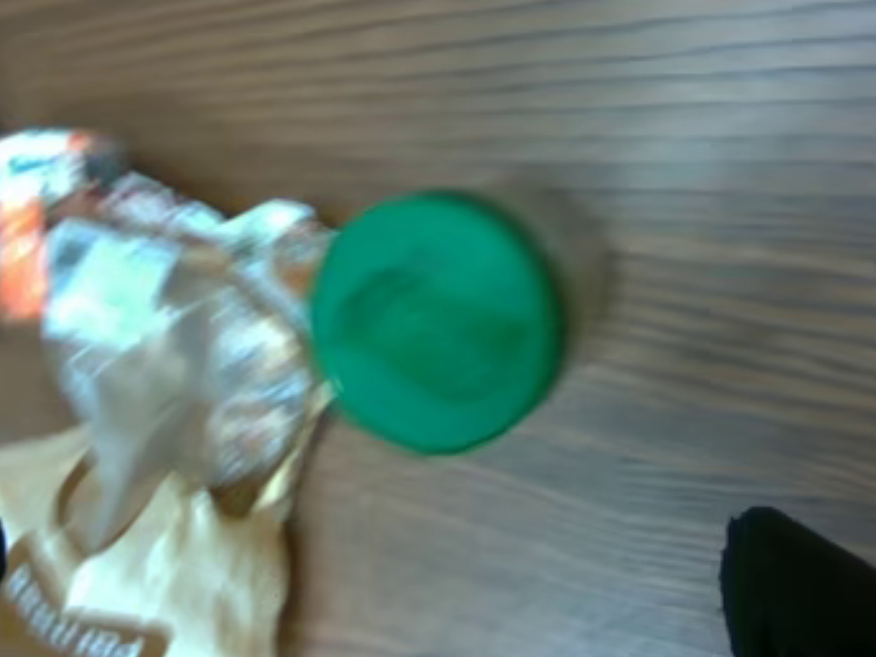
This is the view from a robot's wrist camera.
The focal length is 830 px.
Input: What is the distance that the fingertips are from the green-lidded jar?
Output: 11.0 centimeters
